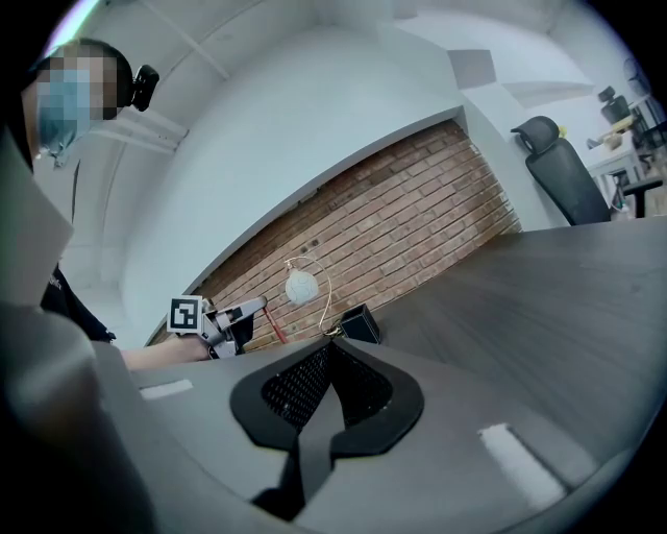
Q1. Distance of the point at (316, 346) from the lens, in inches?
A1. 3.8 inches

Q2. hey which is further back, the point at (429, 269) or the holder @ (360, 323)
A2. the point at (429, 269)

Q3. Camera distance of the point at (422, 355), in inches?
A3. 12.0 inches

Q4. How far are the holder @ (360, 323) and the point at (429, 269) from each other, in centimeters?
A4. 47.1 centimeters

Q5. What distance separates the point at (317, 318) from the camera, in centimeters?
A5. 82.9 centimeters

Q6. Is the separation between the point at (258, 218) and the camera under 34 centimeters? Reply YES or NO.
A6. NO

